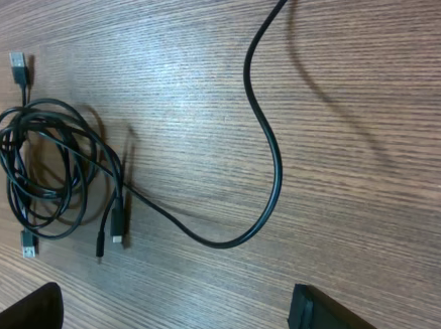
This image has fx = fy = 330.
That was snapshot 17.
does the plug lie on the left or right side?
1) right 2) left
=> 2) left
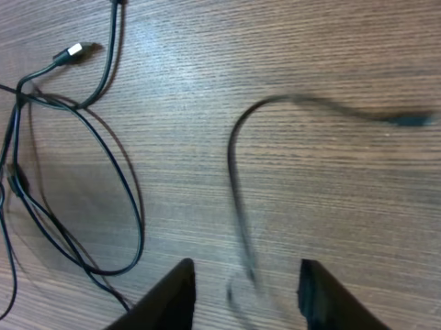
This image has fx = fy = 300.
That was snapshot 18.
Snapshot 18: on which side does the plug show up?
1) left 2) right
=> 1) left
